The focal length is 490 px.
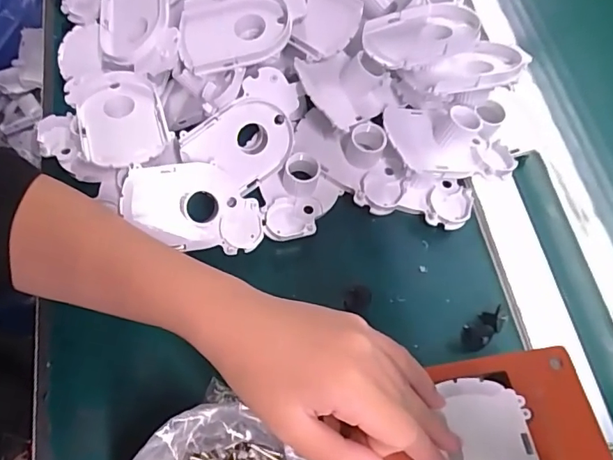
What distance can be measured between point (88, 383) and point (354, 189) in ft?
0.798

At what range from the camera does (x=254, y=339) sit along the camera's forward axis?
0.789 ft

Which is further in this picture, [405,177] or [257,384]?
[405,177]

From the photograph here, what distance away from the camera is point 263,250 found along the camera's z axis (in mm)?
380

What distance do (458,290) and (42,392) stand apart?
0.312m

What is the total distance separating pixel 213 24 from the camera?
0.383 meters

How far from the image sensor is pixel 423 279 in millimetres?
394

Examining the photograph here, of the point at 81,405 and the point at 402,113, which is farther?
the point at 402,113

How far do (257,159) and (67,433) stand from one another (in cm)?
23.9

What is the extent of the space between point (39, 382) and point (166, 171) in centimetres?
17.3

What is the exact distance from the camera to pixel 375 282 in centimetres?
38.6

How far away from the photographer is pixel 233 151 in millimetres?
382

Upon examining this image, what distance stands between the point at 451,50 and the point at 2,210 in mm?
334

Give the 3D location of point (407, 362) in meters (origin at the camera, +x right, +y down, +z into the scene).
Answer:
(0.054, 0.072, 0.275)

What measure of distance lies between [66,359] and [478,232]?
0.330 metres

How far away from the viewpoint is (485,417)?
0.284 meters

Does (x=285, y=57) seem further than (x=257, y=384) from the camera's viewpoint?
Yes

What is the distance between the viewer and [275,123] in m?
0.387

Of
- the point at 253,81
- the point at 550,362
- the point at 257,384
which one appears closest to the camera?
the point at 257,384

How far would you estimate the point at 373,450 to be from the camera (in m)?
0.241

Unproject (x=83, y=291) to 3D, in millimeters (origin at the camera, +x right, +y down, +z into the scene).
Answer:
(-131, 36, 276)

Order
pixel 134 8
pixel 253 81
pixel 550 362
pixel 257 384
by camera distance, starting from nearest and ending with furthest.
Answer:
pixel 257 384 < pixel 550 362 < pixel 253 81 < pixel 134 8

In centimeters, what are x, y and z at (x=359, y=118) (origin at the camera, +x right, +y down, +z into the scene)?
(4.0, -8.7, 39.7)
